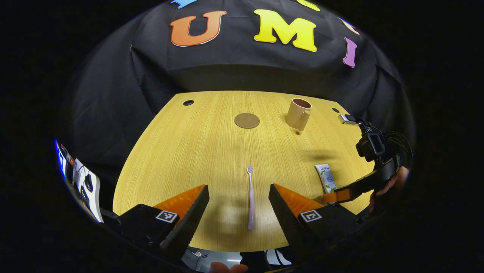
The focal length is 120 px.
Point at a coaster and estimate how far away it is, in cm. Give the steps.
Pixel: (247, 120)
Edge pixels: (234, 120), (259, 120)
Size in the image = 259 - 234 = 25 px
Real size ~ 8.7 cm
Depth = focal length * real size / size in the image = 120 * 8.7 / 25 = 41.8 cm
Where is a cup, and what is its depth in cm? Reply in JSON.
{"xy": [300, 107], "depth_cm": 32.1}
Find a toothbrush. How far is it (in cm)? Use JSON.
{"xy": [249, 168], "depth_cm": 27.6}
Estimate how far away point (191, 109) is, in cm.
45.8
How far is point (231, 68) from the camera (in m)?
0.48
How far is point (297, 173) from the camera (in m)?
0.26
